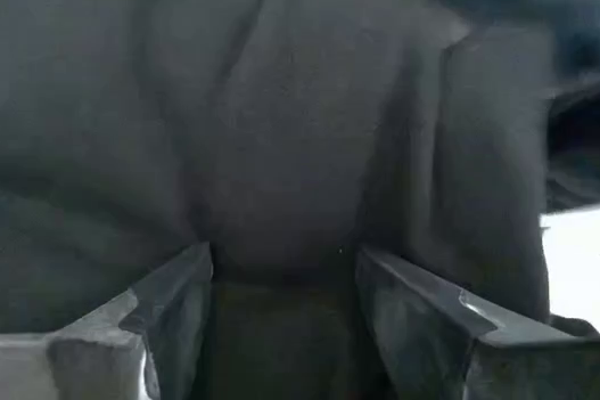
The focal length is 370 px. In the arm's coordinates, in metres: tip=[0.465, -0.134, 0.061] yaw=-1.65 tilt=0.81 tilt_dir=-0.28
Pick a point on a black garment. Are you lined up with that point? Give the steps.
Black garment: at (282, 124)
Going straight down, the gripper lands at: (280, 265)
Gap right in the image ~ 0.001 m
Gap up in the image ~ 0.044 m
Image right, in the arm's axes = (cos(yaw), sin(yaw)) = (cos(-1.65), sin(-1.65)) = (-0.079, -0.997)
Image up, in the arm's axes = (-sin(yaw), cos(yaw)) = (0.997, -0.079)
Move = gap right * image right + gap up * image up = 0.001 * (-0.079, -0.997) + 0.044 * (0.997, -0.079) = (0.044, -0.004) m
Goal = tip + move = (0.465, -0.134) + (0.044, -0.004) = (0.509, -0.138) m
Length of the move = sqrt(0.044**2 + (-0.004)**2) = 0.044 m
Lined up (within 0.02 m)? 0.044 >= 0.02, so no
